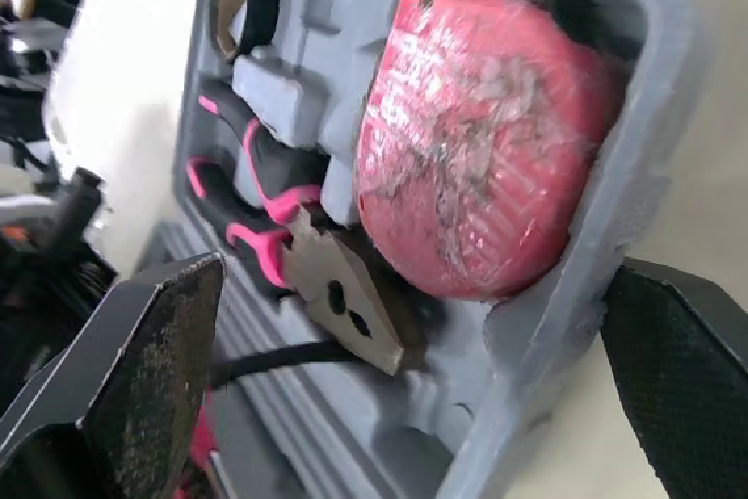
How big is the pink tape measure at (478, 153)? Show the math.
Real span ≈ 5.5 cm
Edge pixels: (434, 294), (526, 0)
Span in pixels = √((526 - 434)² + (294 - 0)²) = 308 px
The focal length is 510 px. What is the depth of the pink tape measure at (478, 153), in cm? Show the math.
Distance = focal length × real span / span in pixels = 510 × 5.5 / 308 = 9.1 cm
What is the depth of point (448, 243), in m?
0.095
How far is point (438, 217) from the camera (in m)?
0.096
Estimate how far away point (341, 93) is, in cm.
14.4
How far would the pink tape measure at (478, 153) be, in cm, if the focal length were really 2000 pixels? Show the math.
Distance = focal length × real span / span in pixels = 2000 × 5.5 / 308 = 35.7 cm
